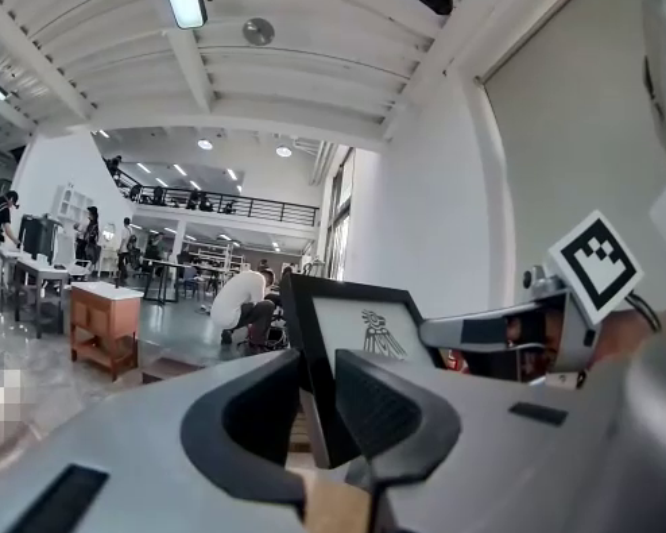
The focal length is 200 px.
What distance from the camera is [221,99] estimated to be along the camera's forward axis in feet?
5.182

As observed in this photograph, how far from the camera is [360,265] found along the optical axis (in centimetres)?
260.4

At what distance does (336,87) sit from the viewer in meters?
1.519

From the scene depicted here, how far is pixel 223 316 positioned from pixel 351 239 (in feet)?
6.826

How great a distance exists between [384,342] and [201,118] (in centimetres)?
257.1

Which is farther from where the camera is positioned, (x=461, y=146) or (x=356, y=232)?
(x=356, y=232)

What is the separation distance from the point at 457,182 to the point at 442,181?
0.495 feet

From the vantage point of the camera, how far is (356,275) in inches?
106.97

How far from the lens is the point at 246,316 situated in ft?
6.461

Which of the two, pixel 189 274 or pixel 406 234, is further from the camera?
pixel 189 274

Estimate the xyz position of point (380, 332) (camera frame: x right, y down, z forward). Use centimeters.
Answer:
(3.6, 5.0, 14.9)

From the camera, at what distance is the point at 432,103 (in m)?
1.226

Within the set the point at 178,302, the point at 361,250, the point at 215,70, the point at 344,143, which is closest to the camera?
the point at 215,70

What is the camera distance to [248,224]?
16.584 feet

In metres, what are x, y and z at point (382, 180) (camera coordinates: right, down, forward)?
(0.566, -0.967, 2.158)

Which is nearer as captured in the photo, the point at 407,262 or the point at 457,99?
the point at 457,99

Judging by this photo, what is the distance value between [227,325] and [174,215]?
4.691 metres

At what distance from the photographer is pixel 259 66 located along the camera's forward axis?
49.52 inches

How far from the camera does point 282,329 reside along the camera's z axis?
259.4 cm

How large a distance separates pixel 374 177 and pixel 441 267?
5.474ft

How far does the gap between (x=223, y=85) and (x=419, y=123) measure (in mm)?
1938

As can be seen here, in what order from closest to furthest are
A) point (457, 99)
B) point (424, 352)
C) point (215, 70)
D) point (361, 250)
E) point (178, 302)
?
point (424, 352), point (457, 99), point (215, 70), point (361, 250), point (178, 302)

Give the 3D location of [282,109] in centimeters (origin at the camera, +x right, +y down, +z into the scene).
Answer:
(-50.6, -162.4, 172.7)
